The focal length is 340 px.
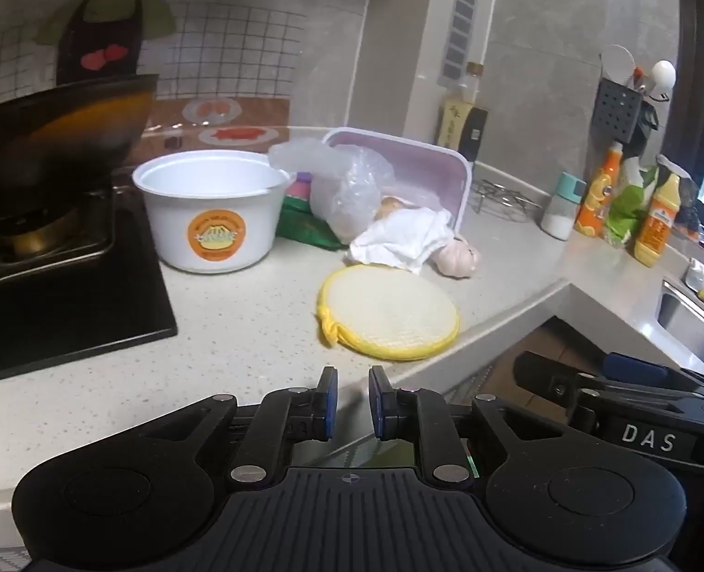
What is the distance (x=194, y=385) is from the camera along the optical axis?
0.582 ft

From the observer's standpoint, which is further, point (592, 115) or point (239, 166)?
point (592, 115)

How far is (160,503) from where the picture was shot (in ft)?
0.150

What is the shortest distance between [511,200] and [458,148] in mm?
138

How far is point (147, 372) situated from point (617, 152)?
839 mm

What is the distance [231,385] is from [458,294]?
0.219 m

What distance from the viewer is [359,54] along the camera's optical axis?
0.647 meters

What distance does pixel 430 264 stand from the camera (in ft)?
1.149

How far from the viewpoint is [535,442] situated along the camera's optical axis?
6.5 centimetres

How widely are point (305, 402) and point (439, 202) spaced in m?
0.330

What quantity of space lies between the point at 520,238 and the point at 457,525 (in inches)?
20.37

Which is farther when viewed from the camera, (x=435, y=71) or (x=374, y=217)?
(x=435, y=71)

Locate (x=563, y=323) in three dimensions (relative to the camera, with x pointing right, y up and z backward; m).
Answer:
(0.287, -0.050, -0.402)

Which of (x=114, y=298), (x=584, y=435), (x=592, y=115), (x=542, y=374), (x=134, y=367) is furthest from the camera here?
(x=592, y=115)

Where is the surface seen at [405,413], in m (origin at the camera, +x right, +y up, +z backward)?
(0.017, -0.040, -0.103)

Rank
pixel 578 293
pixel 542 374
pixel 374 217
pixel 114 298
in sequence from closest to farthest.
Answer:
pixel 542 374, pixel 114 298, pixel 374 217, pixel 578 293

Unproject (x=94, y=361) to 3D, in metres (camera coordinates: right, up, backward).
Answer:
(-0.163, -0.047, -0.169)

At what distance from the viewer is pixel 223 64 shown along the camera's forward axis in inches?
20.27

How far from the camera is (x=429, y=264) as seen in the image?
13.76 inches

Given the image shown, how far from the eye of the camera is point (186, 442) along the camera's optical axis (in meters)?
0.065

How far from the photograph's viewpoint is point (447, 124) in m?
0.596

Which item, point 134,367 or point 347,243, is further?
point 347,243

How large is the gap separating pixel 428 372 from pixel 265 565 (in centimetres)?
19.6
